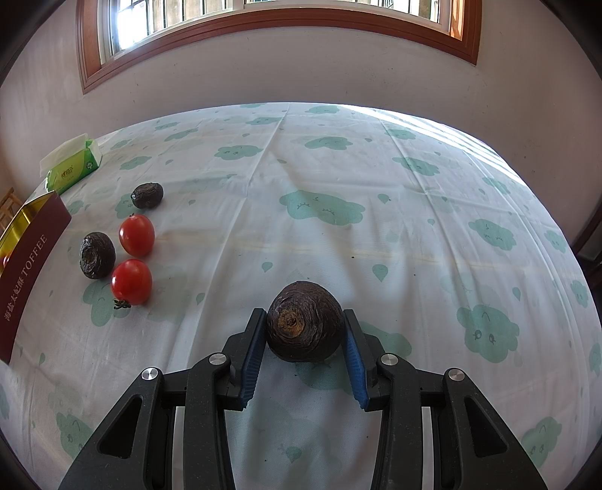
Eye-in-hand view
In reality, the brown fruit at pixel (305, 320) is 4 centimeters wide.
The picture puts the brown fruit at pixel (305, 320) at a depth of 10 centimeters.
